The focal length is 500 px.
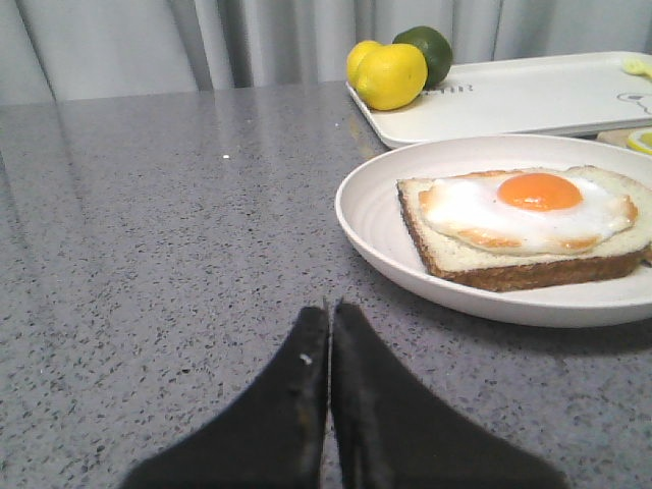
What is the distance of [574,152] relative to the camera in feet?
1.080

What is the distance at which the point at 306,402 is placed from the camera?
78mm

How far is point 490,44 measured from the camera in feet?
2.246

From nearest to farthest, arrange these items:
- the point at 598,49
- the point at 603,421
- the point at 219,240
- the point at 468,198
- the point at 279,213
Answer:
the point at 603,421 < the point at 468,198 < the point at 219,240 < the point at 279,213 < the point at 598,49

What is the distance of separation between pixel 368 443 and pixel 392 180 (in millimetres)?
275

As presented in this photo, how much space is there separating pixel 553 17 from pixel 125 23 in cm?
57.2

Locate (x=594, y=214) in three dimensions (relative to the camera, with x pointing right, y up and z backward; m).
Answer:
(0.134, 0.004, -0.251)

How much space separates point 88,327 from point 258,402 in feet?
0.633

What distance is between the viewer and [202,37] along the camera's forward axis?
2.184ft

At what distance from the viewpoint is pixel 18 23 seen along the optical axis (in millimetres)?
619

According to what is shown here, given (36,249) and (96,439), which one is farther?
(36,249)

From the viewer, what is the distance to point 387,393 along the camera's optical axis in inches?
3.07

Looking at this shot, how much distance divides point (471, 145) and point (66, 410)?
0.942 ft

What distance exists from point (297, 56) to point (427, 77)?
0.694ft

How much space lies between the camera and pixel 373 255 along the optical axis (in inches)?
8.76

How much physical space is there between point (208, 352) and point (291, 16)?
560 millimetres

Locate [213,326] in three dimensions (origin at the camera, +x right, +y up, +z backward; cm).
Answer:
(-5.3, -4.9, -23.2)

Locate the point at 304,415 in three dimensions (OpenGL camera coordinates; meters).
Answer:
(-0.003, -0.029, -0.074)

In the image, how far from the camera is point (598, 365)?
0.195 metres

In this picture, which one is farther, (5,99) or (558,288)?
(5,99)

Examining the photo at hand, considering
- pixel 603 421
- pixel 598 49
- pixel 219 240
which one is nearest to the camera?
pixel 603 421

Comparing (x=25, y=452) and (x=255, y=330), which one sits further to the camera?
(x=255, y=330)

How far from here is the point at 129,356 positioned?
0.219m
